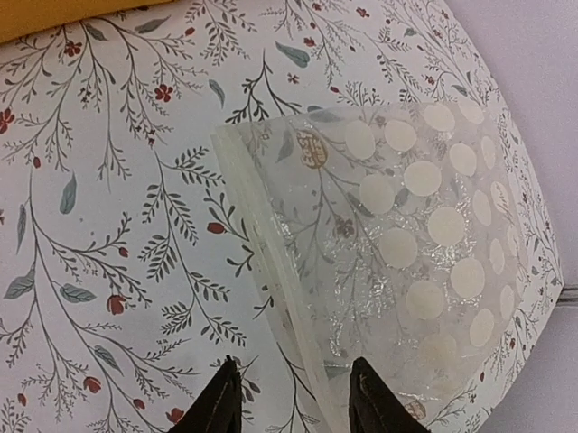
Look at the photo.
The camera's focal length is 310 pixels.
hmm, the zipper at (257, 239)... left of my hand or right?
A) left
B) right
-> A
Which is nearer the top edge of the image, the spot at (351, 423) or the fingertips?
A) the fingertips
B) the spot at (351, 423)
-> A
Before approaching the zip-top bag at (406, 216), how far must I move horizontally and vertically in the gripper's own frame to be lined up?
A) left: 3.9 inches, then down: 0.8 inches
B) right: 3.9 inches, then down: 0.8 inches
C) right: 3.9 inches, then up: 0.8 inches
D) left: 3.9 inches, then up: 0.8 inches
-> B
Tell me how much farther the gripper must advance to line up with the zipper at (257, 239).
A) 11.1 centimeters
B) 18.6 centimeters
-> A
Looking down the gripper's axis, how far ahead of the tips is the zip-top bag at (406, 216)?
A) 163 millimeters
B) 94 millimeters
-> A
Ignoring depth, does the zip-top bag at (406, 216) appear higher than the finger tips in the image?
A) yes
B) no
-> A
